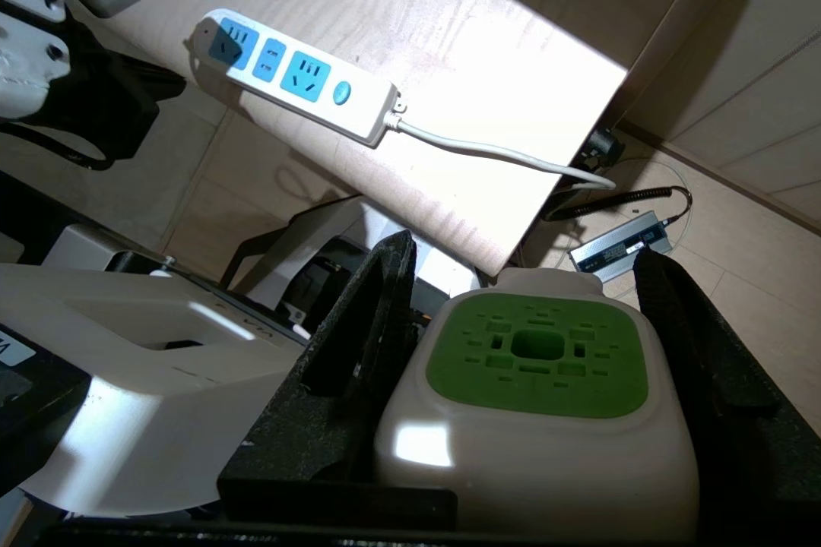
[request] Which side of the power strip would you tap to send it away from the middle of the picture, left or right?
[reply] right
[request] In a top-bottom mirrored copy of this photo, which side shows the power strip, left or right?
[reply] left
